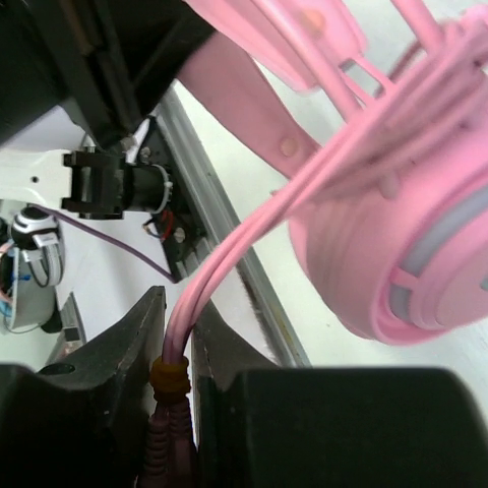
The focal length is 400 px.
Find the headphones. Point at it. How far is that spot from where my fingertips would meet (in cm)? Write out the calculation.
Where the fingertips would meet: at (178, 294), depth ≈ 14.9 cm
Headphones: at (34, 229), depth ≈ 90.5 cm
Ahead = object depth − fingertip depth = 90.5 − 14.9 = 75.6 cm
Right of the fingertips ≈ -36.2 cm
Down from the fingertips ≈ -6.4 cm
Total distance = √(ahead² + right² + down²) = √(75.6² + (-36.2)² + (-6.4)²) = 84.1 cm
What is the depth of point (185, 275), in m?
0.52
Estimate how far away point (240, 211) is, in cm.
42.7
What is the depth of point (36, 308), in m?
1.22
